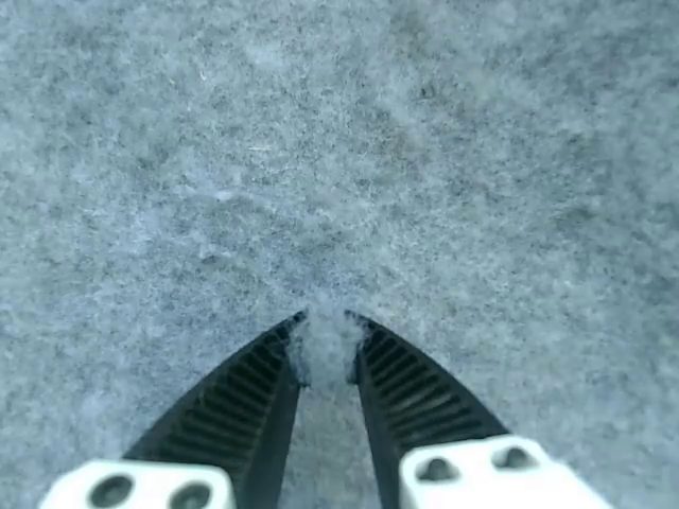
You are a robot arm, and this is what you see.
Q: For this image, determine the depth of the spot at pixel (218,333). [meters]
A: About 0.13m from the camera.
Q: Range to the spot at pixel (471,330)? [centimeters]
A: It's 13cm away.
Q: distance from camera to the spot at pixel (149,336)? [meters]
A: The spot at pixel (149,336) sits about 0.14m away.
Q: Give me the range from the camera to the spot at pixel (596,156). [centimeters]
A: Roughly 13cm.
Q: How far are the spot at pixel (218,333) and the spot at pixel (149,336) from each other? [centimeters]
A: 2cm or so.
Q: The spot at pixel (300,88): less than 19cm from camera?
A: Yes
